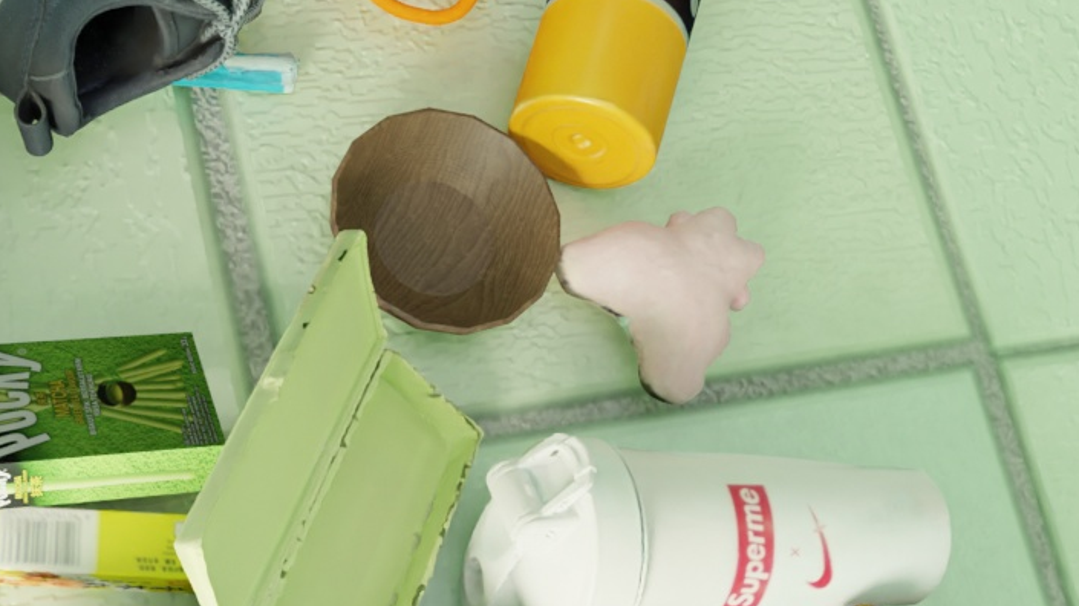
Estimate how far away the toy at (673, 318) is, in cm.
69.8
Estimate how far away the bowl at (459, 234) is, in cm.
68.7
